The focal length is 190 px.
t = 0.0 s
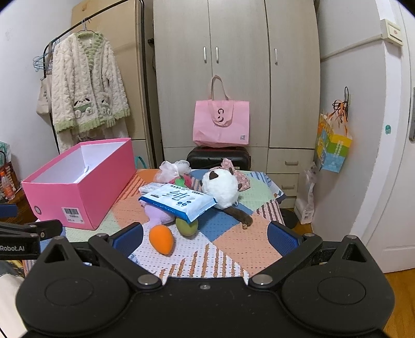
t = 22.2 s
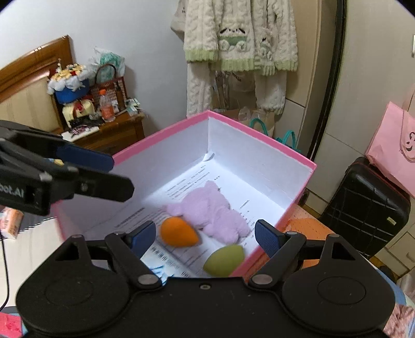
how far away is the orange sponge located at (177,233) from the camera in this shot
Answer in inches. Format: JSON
{"answer_in": 9.6}
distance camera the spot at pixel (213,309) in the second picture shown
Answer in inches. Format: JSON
{"answer_in": 1.8}
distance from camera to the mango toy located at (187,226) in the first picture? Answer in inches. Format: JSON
{"answer_in": 12.2}
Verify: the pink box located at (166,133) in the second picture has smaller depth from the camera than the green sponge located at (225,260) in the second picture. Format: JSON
{"answer": false}
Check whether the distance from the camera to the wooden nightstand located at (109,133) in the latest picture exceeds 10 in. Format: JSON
{"answer": true}
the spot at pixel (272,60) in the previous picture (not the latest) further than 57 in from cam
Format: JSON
{"answer": false}
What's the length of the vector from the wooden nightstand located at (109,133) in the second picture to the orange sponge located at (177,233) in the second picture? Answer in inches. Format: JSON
{"answer_in": 32.1}
